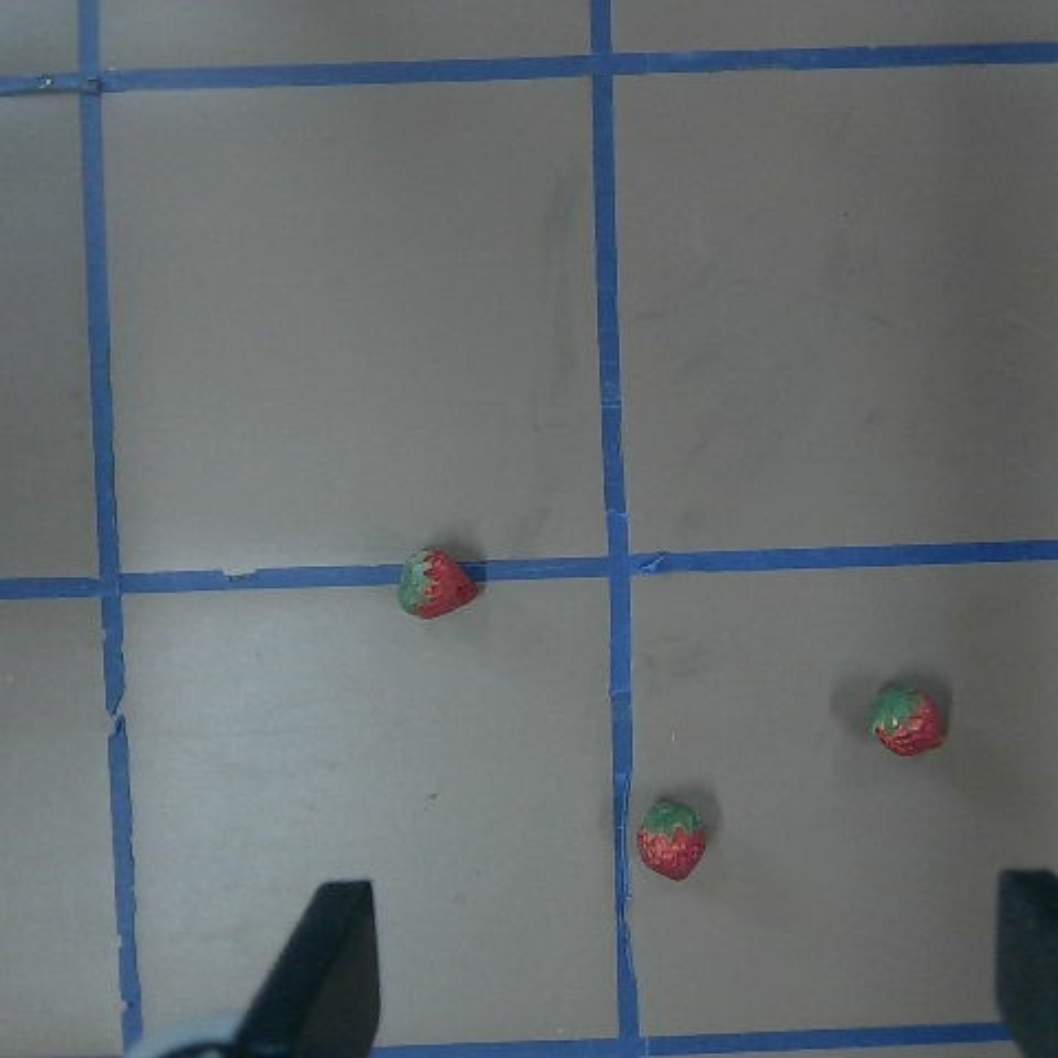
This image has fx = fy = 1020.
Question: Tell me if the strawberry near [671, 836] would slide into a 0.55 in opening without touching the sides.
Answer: no

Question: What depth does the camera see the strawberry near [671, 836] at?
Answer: about 0.475 m

